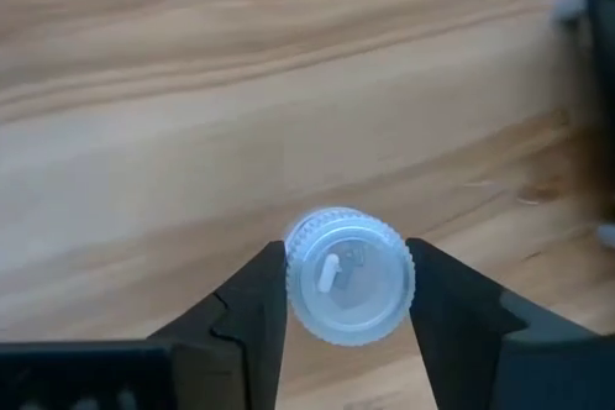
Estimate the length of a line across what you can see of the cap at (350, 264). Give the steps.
Physical span ≈ 3.3 cm
Edge pixels: (350, 209), (350, 345)
Span in pixels = 345 - 209 = 136 px
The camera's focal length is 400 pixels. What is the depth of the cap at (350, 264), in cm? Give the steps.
Depth = focal length * physical span / span in pixels = 400 * 3.3 / 136 = 9.7 cm
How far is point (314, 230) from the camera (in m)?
0.100
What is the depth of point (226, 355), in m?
0.053
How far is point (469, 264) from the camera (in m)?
0.181
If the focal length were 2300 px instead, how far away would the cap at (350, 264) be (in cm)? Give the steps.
Depth = focal length * physical span / span in pixels = 2300 * 3.3 / 136 = 55.8 cm
